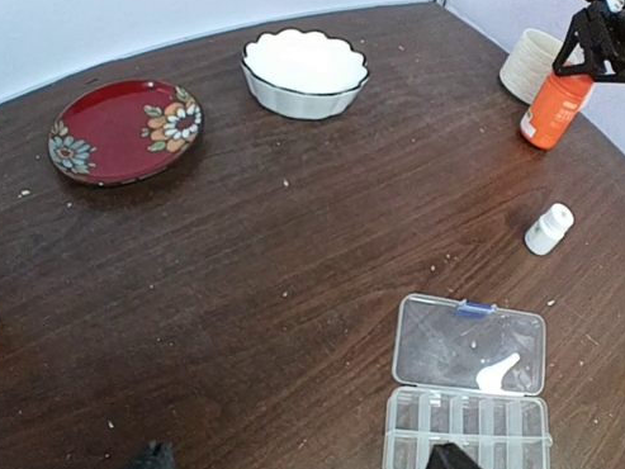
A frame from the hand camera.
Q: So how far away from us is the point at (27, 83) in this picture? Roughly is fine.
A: 44 cm.
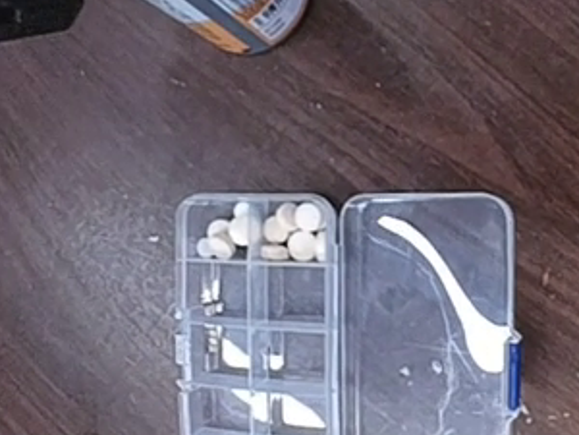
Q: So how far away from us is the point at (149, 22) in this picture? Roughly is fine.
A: 29 cm.
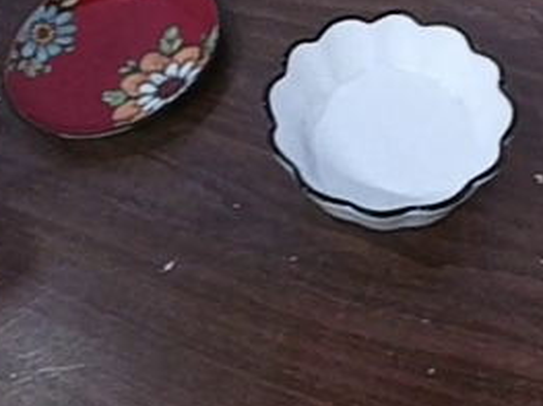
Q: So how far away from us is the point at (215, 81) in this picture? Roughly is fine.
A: 46 cm.
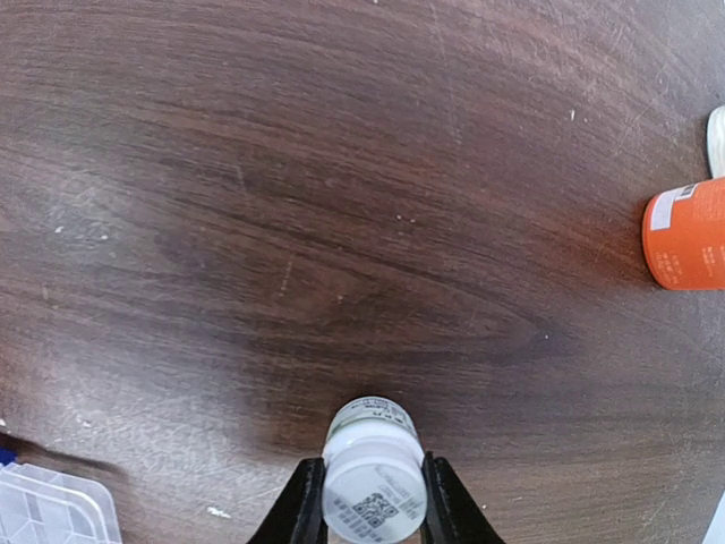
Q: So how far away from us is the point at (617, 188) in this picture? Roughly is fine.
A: 16 cm.
